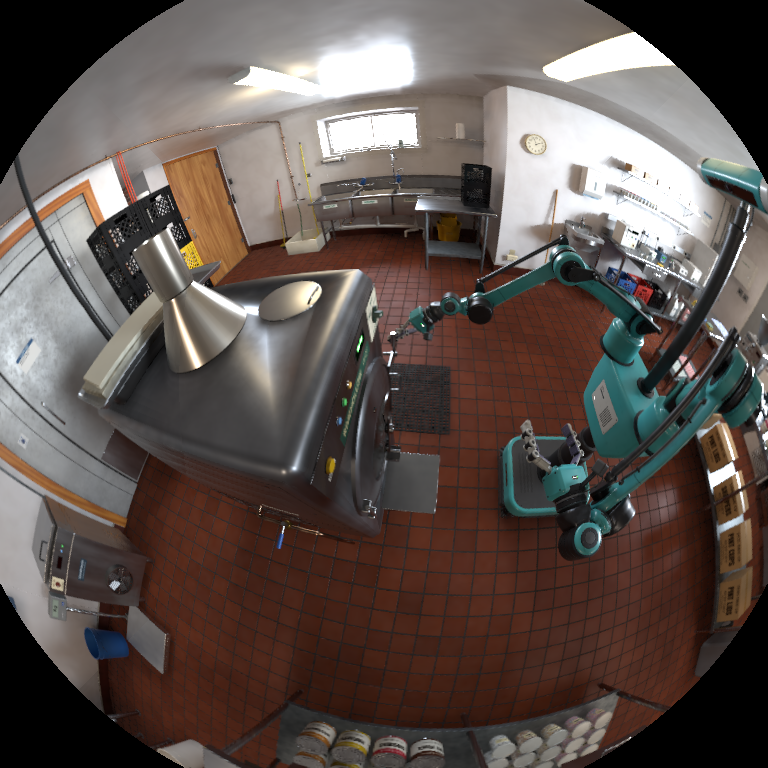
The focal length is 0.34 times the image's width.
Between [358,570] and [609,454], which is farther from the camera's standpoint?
[358,570]

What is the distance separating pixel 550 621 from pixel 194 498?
2599 millimetres

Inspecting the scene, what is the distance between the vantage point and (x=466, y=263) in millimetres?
3167

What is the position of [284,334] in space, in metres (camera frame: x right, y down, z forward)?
(-0.221, -0.110, 0.543)

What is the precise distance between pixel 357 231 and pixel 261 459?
4.699 m

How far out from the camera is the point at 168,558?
1.191m

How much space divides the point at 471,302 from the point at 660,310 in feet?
12.911

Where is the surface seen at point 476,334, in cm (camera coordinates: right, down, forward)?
(85.8, -45.9, 228.7)

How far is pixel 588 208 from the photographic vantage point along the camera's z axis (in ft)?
6.221

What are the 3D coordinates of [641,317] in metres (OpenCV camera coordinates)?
(0.822, -0.212, 0.521)

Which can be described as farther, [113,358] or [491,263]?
[491,263]

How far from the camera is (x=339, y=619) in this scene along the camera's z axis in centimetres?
103.4

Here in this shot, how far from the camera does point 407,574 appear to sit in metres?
1.191

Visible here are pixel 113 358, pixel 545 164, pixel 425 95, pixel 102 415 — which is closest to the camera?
pixel 113 358

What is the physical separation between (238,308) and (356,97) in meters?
4.123

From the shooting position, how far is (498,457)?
5.147ft

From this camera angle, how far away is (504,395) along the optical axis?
1.856 m

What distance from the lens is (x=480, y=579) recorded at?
1.114 m

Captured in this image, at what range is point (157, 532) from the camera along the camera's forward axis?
4.304 feet

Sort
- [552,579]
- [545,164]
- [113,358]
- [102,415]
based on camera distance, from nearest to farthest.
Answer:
[113,358] → [102,415] → [552,579] → [545,164]

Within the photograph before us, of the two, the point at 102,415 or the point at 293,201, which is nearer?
the point at 102,415

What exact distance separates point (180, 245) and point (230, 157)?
371.6cm

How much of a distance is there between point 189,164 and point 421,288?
4.381 metres
